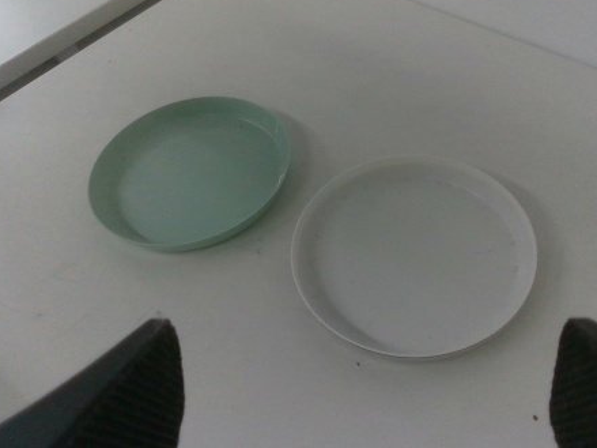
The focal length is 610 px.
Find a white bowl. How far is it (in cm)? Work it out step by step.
Pixel: (415, 253)
Edge pixels: (291, 258), (536, 258)
Span in the image = 536 - 291 = 245 px
Actual span ~ 18.8 cm
Distance from the camera = focal length * actual span / span in the image = 610 * 18.8 / 245 = 46.8 cm
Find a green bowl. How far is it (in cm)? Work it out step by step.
Pixel: (191, 173)
Edge pixels: (91, 208), (289, 142)
Span in the image = sqrt((289 - 91)**2 + (208 - 142)**2) = 209 px
Actual span ~ 18.8 cm
Distance from the camera = focal length * actual span / span in the image = 610 * 18.8 / 209 = 54.9 cm
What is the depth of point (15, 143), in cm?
64.7
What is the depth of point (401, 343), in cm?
44.3
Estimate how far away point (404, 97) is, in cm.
63.2
